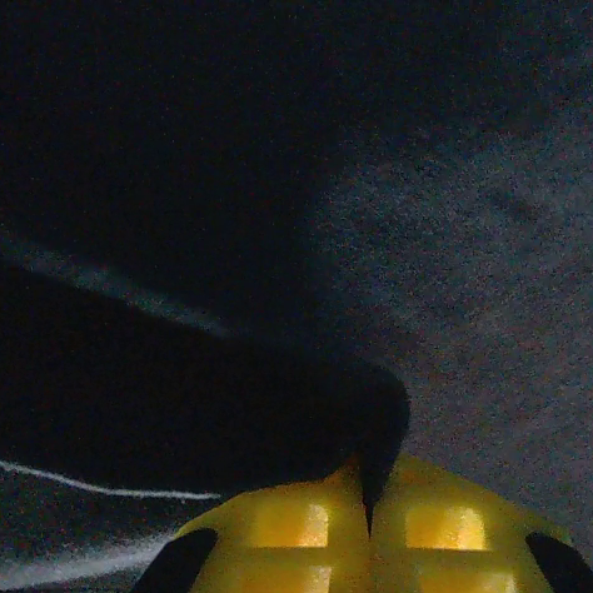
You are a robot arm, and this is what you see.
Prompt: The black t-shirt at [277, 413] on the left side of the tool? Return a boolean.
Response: true

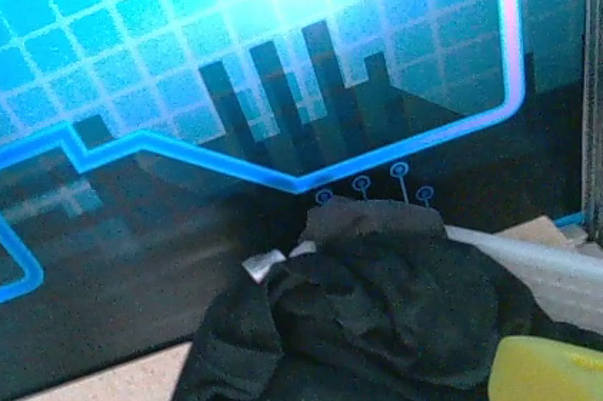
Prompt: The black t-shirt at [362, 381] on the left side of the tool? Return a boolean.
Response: false

